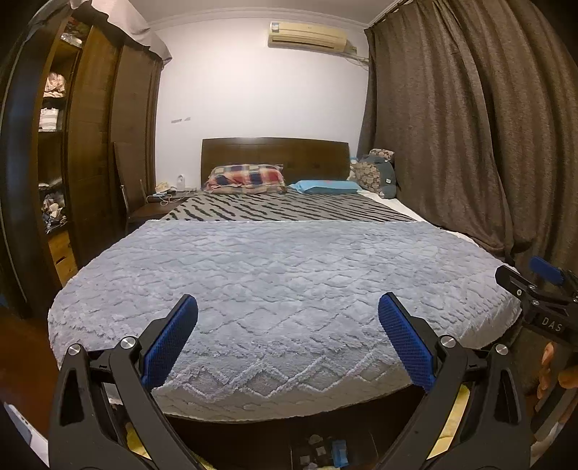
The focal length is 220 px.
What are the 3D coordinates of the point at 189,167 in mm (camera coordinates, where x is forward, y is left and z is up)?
(2006, 1002, 656)

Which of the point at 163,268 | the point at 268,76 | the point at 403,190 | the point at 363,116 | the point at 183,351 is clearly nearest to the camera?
the point at 183,351

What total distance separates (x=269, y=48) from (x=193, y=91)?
0.903m

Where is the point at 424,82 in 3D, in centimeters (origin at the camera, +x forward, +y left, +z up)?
(108.1, -94.9, 105.1)

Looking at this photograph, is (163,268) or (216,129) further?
(216,129)

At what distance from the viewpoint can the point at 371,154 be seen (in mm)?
1982

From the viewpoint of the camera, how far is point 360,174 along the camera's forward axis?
2.013 metres

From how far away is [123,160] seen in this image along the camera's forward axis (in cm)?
128.1

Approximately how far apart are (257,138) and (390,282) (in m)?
1.908

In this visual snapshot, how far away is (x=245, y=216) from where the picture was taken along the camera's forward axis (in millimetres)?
1142

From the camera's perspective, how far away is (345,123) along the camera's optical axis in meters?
2.091

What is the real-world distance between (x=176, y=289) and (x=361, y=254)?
0.524m

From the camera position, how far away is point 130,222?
135.7 centimetres

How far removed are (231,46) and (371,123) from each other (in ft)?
5.566

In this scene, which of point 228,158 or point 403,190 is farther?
point 228,158

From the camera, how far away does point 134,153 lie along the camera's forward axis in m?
1.497

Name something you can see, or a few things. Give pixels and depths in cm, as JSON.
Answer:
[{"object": "striped cover", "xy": [289, 212], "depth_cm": 120.1}]

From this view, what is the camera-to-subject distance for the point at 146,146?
176.4 centimetres
